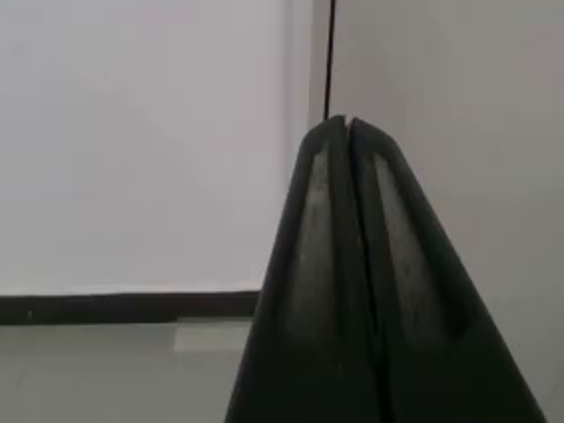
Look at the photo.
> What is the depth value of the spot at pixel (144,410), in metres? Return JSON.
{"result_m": 0.803}
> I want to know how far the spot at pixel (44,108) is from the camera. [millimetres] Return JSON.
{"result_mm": 628}
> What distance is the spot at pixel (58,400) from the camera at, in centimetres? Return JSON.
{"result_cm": 80.7}
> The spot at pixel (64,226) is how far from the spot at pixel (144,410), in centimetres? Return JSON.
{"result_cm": 24.5}
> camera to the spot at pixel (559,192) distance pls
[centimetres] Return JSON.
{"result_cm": 38.8}
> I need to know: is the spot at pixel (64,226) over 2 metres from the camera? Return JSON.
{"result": false}
